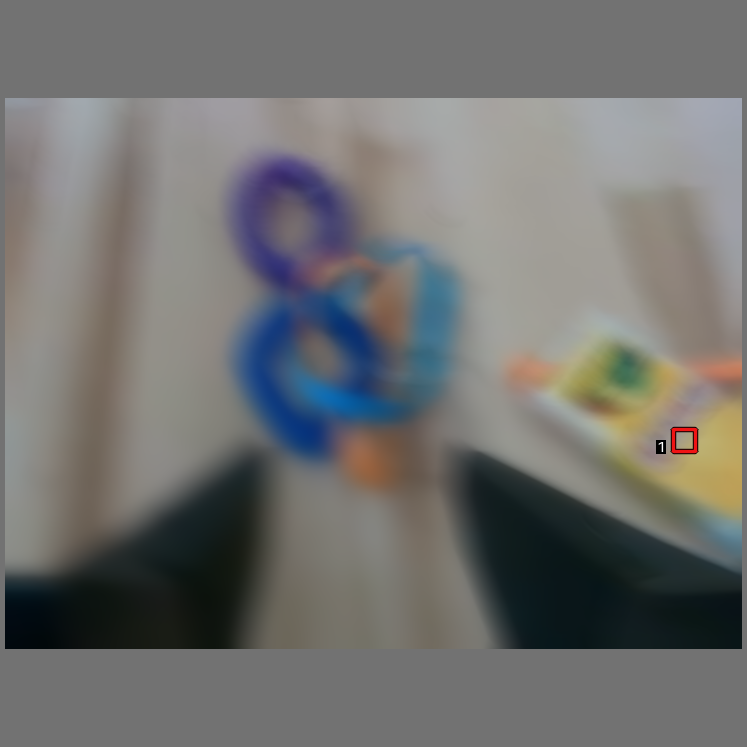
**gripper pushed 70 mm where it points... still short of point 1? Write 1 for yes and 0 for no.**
0

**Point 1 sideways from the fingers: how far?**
right by 91 mm

